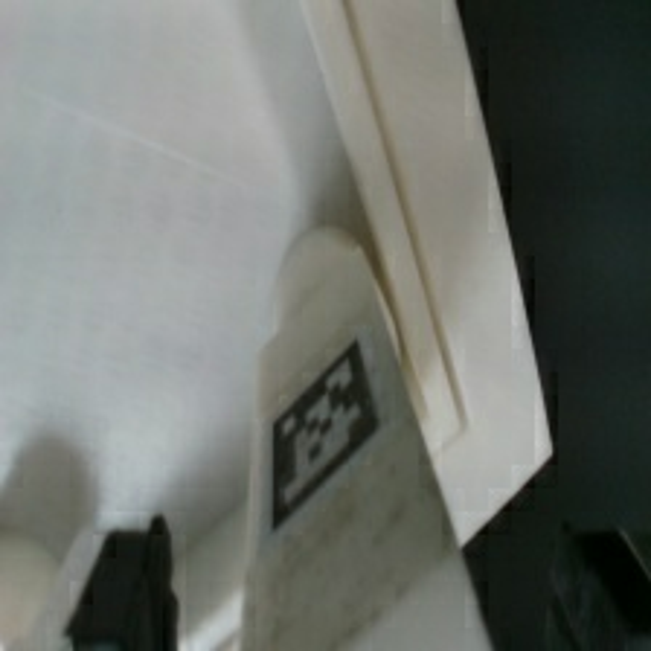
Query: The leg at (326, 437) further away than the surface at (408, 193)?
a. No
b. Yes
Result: a. No
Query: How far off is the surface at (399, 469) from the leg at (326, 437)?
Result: 1.8 cm
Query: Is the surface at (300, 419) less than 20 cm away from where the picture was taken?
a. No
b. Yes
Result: b. Yes
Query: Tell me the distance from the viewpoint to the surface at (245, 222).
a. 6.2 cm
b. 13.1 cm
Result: b. 13.1 cm
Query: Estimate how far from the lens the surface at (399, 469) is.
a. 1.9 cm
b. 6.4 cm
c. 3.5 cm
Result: b. 6.4 cm
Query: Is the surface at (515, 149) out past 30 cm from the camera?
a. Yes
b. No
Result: b. No
